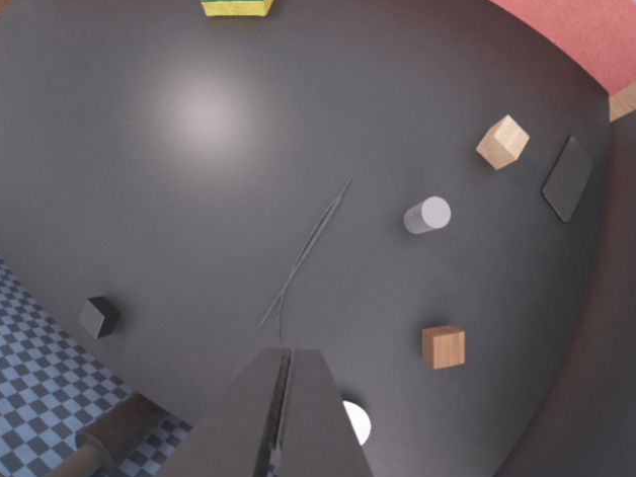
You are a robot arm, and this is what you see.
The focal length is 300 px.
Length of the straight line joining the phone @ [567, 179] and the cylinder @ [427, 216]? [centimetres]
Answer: 29.2 cm or so.
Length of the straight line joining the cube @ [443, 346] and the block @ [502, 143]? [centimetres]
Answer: 25.3 cm or so.
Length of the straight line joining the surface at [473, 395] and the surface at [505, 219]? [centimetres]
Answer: 24.5 cm or so.
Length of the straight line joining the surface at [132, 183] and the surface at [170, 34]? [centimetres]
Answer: 26.1 cm or so.
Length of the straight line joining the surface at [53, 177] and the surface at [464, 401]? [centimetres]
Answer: 72.1 cm or so.
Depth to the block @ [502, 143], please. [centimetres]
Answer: Close to 30.0 cm.
